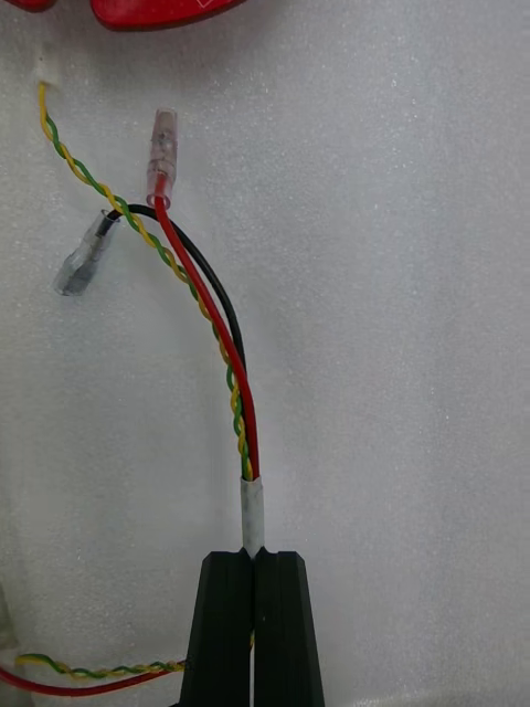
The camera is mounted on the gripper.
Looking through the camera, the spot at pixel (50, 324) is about 4.3 in away.
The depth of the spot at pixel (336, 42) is 4.0 in.
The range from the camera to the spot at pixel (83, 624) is 5.1 in.
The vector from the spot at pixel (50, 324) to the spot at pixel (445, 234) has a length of 4.1 in.
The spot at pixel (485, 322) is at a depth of 4.8 in.
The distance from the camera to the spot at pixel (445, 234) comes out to 4.5 in.
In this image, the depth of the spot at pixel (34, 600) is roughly 4.9 in.
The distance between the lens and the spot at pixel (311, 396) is 4.8 in.
